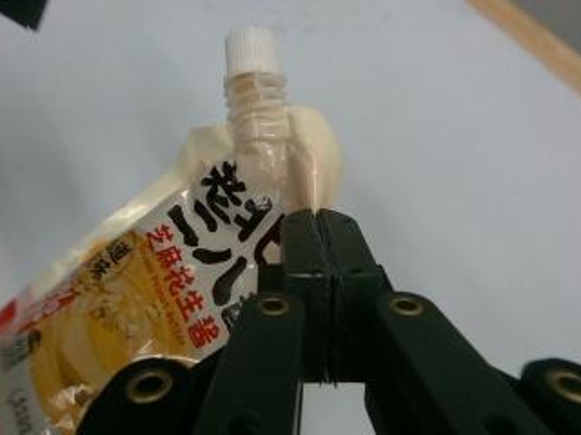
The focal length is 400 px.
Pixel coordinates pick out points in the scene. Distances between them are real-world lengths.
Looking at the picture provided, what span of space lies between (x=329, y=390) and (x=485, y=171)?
6.28 inches

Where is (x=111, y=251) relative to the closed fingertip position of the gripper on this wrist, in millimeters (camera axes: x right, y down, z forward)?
(-59, 4, 3)

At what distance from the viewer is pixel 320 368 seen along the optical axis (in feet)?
0.256

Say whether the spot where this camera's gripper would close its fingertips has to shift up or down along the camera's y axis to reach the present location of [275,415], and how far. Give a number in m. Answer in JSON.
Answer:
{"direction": "down", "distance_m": 0.018}

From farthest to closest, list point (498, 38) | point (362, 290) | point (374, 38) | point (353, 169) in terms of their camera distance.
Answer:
point (498, 38) → point (374, 38) → point (353, 169) → point (362, 290)

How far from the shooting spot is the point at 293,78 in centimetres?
25.3

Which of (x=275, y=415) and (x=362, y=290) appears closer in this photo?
(x=275, y=415)

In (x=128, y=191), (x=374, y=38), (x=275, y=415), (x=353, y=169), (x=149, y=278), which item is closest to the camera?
(x=275, y=415)

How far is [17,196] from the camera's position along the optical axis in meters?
0.182

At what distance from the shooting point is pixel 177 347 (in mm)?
93

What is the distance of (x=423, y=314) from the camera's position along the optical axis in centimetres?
6.8

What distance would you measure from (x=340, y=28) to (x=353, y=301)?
0.867 ft

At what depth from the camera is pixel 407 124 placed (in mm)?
247

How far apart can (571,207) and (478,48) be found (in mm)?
143

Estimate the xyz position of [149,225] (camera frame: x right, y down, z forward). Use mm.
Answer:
(-42, 2, 116)

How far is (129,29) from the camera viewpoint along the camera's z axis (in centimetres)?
25.5

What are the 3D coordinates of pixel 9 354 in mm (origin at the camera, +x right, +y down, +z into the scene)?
(-93, 45, 127)

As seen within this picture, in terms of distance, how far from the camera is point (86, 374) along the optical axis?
0.395 feet

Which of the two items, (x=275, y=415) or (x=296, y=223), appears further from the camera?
(x=296, y=223)

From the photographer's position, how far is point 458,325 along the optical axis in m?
0.183

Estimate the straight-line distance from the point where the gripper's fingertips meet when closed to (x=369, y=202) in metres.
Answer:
0.107

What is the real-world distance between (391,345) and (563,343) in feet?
0.563

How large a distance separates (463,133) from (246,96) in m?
0.199

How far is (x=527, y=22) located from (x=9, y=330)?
436 millimetres

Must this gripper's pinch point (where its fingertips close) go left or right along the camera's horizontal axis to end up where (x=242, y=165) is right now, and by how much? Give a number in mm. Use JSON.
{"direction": "left", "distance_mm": 18}

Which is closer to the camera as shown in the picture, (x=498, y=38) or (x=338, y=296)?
(x=338, y=296)

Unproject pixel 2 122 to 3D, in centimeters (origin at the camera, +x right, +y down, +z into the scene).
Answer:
(-15.2, -5.0, 20.3)
